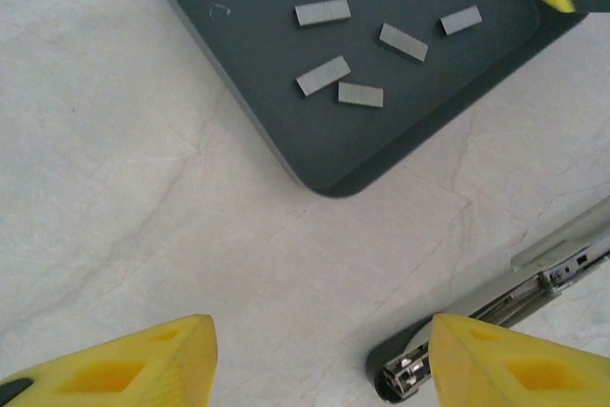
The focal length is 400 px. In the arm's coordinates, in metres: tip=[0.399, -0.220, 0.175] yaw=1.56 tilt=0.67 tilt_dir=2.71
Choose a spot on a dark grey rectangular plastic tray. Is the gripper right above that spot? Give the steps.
Dark grey rectangular plastic tray: pixel (243, 10)
Spot straight below the gripper: (242, 280)
Offset right in the picture ≈ -0.004 m
Offset up in the picture ≈ 0.165 m
Picture right, in the arm's axes = (cos(yaw), sin(yaw)) = (cos(1.56), sin(1.56)) = (0.011, 1.000)
Picture up, in the arm's axes = (-sin(yaw), cos(yaw)) = (-1.000, 0.011)
Move = offset right · picture right + offset up · picture up = -0.004 · (0.011, 1.000) + 0.165 · (-1.000, 0.011) = (-0.165, -0.002) m
Target = tip + move = (0.399, -0.220) + (-0.165, -0.002) = (0.234, -0.222) m
Length of the move = √((-0.165)² + (-0.002)²) = 0.165 m
Lined up (within 0.02 m)? 0.165 ≥ 0.02, so no
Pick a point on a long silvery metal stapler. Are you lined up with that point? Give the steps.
Long silvery metal stapler: pixel (508, 295)
Spot straight below the gripper: (242, 280)
Offset right in the picture ≈ 0.174 m
Offset up in the picture ≈ -0.014 m
Picture right, in the arm's axes = (cos(yaw), sin(yaw)) = (cos(1.56), sin(1.56)) = (0.011, 1.000)
Picture up, in the arm's axes = (-sin(yaw), cos(yaw)) = (-1.000, 0.011)
Move = offset right · picture right + offset up · picture up = 0.174 · (0.011, 1.000) + (-0.014) · (-1.000, 0.011) = (0.016, 0.174) m
Target = tip + move = (0.399, -0.220) + (0.016, 0.174) = (0.415, -0.046) m
Length of the move = √(0.016² + 0.174²) = 0.175 m
Lined up (within 0.02 m)? 0.175 ≥ 0.02, so no
